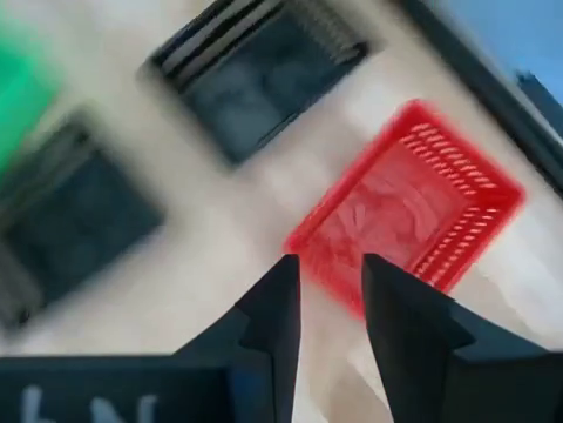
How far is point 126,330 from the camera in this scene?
1.104ft

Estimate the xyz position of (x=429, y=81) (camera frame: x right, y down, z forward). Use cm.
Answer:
(13.6, -11.8, 34.5)

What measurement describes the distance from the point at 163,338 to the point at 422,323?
1.029 ft

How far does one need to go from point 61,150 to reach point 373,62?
288 millimetres

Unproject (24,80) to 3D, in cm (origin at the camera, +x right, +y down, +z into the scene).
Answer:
(-21.3, -10.8, 31.6)

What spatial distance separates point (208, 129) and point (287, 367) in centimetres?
26.8

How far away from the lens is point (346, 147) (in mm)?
343

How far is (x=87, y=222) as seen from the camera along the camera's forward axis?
34.2 cm

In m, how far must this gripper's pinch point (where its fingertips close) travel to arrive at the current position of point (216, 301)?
0.246

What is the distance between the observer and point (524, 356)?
43 mm

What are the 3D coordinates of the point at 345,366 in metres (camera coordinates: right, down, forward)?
(0.058, 0.140, 0.344)

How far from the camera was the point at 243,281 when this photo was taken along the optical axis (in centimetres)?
33.7

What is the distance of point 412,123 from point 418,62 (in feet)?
0.288

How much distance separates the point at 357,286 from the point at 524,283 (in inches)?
5.96

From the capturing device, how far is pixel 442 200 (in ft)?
1.072

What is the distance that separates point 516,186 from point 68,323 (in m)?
0.380

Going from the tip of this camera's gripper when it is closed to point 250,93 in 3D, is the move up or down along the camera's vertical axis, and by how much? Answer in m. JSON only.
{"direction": "up", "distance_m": 0.119}

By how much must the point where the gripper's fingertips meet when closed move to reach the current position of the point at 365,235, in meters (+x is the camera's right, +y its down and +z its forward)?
(0.060, 0.002, 0.220)

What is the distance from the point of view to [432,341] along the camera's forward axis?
2.49 inches

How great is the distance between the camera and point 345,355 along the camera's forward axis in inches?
13.63

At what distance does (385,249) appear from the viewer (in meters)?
0.328

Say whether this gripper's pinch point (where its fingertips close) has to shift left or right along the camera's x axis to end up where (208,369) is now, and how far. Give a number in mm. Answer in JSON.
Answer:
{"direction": "left", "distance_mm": 19}
